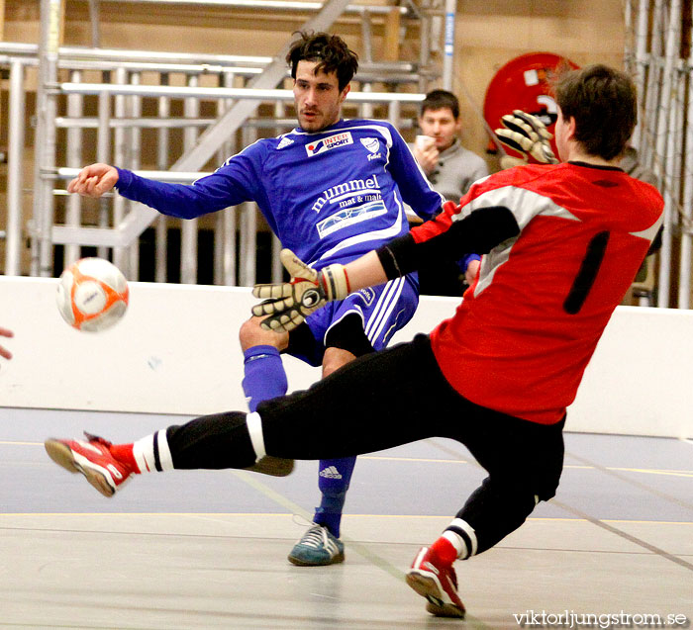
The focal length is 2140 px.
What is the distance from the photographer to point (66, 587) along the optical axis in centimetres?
673

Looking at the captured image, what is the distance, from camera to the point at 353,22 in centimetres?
1862

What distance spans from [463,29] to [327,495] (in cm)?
1122

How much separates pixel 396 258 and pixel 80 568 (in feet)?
6.13

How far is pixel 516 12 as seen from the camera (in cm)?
1898

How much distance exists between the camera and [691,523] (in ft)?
32.3

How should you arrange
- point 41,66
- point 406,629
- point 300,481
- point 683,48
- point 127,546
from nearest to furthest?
1. point 406,629
2. point 127,546
3. point 300,481
4. point 41,66
5. point 683,48

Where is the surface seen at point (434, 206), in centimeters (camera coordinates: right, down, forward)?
(36, -45, 893)

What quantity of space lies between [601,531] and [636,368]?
18.5ft

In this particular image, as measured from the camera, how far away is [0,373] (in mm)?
14312

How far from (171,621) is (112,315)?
177 cm

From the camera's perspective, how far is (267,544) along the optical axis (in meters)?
8.23

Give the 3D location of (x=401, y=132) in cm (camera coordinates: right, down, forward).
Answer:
(42, -139, 1631)

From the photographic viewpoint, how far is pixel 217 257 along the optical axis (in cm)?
1554

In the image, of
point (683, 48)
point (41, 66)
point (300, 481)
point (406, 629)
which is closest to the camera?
point (406, 629)

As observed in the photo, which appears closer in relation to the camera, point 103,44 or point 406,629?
point 406,629

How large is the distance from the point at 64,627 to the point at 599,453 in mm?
7875

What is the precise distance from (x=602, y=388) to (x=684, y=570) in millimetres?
6877

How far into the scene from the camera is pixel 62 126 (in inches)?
600

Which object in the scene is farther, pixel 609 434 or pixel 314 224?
pixel 609 434

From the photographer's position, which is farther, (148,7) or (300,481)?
(148,7)

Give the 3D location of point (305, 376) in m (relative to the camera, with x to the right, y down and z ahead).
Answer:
(-0.28, 0.42, 14.62)

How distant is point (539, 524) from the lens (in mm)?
9500
